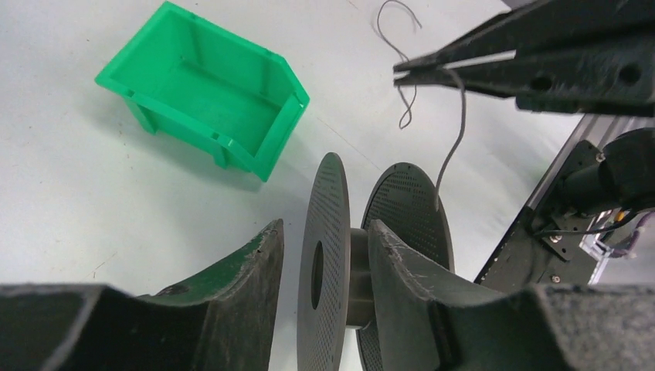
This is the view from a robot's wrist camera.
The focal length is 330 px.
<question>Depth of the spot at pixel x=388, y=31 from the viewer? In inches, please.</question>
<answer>20.1 in from the camera.</answer>
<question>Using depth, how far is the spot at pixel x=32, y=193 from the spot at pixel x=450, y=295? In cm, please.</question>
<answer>Somewhere around 42.1 cm.</answer>
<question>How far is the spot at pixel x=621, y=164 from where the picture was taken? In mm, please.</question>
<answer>The camera is 374 mm from the spot at pixel x=621, y=164.</answer>
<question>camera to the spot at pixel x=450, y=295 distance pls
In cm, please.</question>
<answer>Maybe 6.8 cm.</answer>
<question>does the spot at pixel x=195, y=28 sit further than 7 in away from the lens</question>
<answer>yes</answer>
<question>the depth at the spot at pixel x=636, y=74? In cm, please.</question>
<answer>It's 12.3 cm away.</answer>
